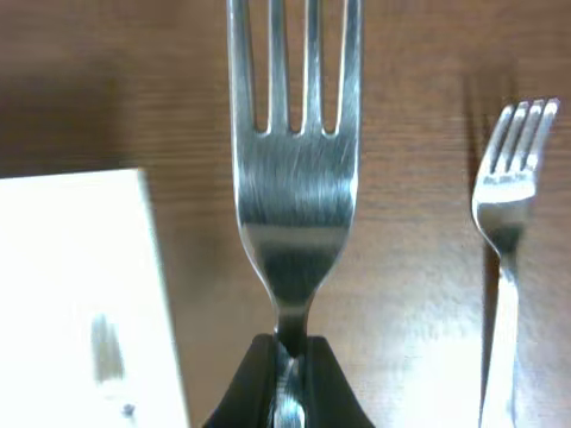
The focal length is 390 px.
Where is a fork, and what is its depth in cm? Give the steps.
Position in the image: (294, 167)
Edge pixels: (237, 213), (353, 213)
Size in pixels = 353 − 237 = 116 px
Real size ≈ 2.6 cm
Distance = focal length × real size ÷ size in pixels = 390 × 2.6 ÷ 116 = 8.7 cm
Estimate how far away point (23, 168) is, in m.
0.184
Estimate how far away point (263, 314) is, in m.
0.197
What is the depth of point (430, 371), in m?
0.201
